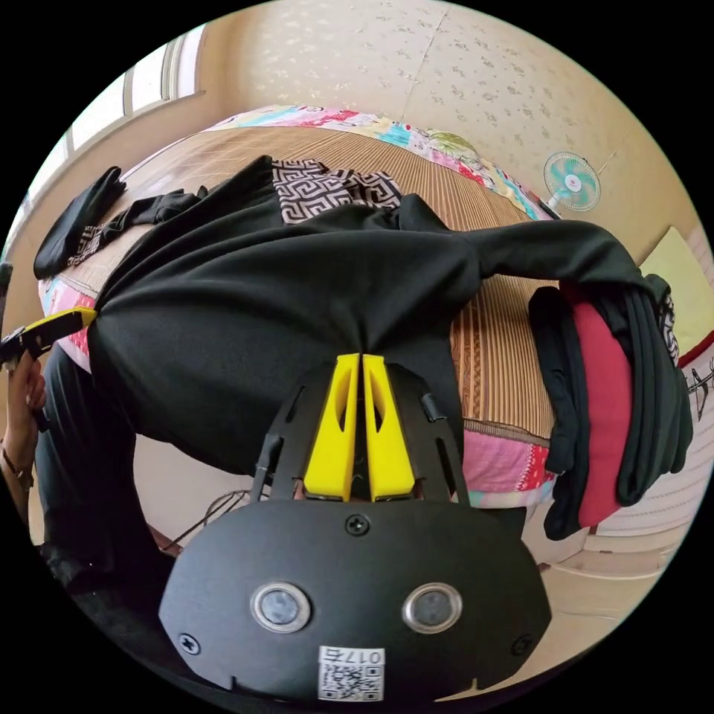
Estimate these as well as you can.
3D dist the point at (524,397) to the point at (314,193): 45.9 centimeters.
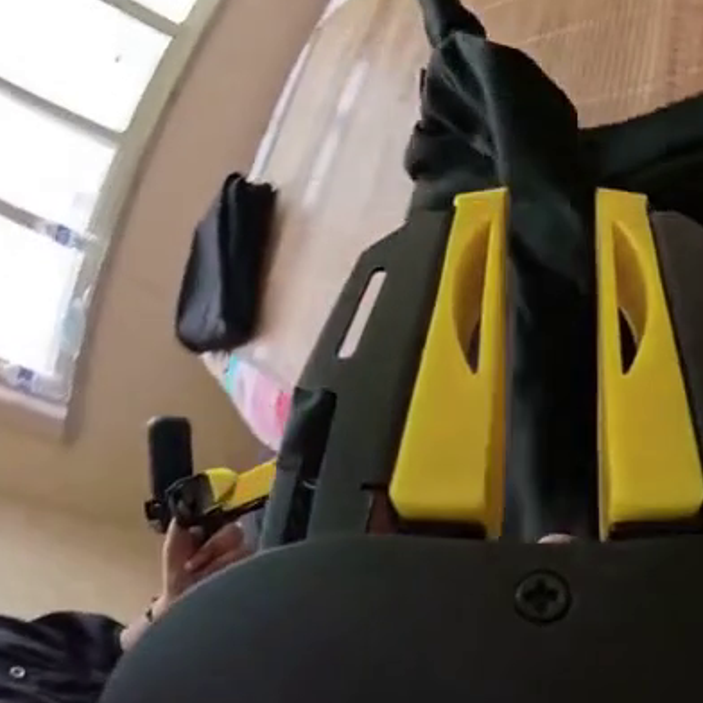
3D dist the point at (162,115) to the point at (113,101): 32.0 centimeters.
